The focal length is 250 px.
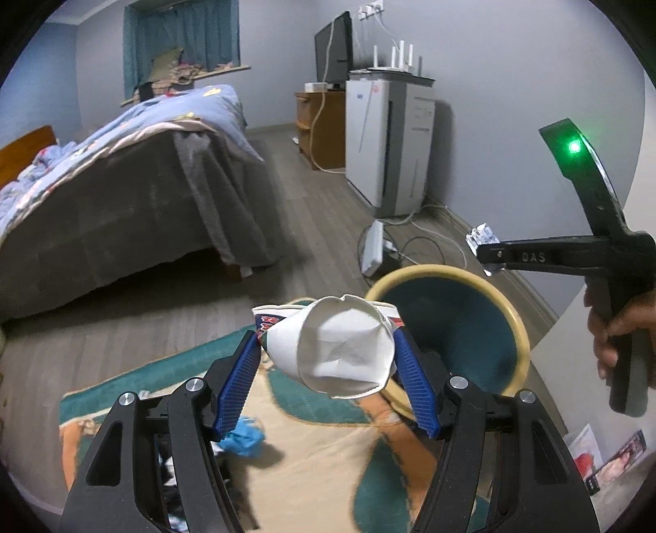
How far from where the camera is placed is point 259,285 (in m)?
0.742

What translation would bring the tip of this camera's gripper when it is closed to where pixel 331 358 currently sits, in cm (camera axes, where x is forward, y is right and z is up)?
(-2.5, 0.2, -0.4)

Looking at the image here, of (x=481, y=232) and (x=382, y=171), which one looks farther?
(x=382, y=171)

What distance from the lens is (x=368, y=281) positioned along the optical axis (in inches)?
29.37

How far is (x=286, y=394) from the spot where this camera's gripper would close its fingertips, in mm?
184

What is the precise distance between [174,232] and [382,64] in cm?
118.7

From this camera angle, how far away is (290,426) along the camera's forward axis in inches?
9.52

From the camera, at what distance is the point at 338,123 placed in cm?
128.5

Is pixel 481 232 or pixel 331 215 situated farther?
pixel 331 215

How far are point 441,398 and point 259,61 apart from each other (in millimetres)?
3204

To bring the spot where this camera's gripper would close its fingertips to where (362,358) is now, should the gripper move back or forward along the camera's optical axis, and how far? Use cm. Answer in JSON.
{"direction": "back", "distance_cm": 2.3}

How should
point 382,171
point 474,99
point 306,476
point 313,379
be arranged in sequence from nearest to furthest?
point 313,379 < point 306,476 < point 474,99 < point 382,171

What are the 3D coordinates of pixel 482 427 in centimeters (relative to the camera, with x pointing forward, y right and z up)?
(5.0, 4.3, -4.4)

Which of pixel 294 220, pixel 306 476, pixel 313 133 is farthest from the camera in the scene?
pixel 313 133

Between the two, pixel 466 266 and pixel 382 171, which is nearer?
pixel 466 266

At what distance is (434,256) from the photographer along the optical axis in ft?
2.733

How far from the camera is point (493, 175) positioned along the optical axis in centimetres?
66.4

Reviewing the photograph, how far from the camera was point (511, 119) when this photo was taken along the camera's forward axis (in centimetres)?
50.5

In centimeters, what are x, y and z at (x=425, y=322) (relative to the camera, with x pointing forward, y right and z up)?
(44.8, 18.4, -9.8)

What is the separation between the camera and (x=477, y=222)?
797 millimetres

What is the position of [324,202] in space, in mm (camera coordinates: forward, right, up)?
(1129, -15, 312)

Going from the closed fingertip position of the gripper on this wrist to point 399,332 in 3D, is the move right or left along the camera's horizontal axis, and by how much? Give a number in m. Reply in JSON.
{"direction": "right", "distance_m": 0.032}

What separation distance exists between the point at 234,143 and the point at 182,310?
0.499m

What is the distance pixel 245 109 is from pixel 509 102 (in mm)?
2805

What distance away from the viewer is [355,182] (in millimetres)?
1146

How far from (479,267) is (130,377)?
0.990 meters

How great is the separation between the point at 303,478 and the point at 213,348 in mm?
204
